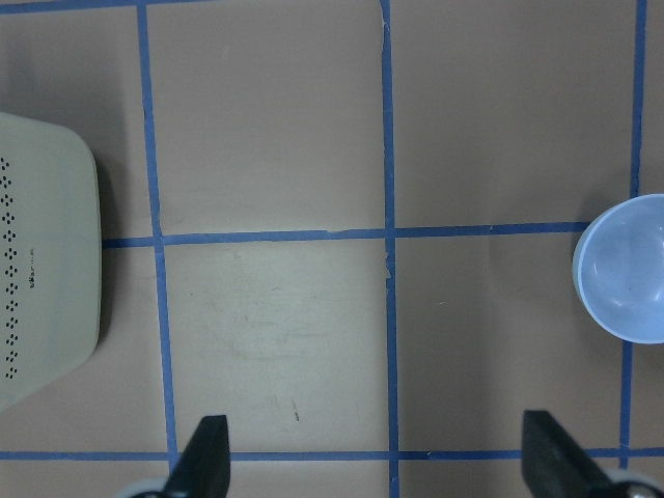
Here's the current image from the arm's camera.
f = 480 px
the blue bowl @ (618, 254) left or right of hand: Right
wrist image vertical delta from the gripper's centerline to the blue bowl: Up by 1.8 cm
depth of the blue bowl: 47.1 cm
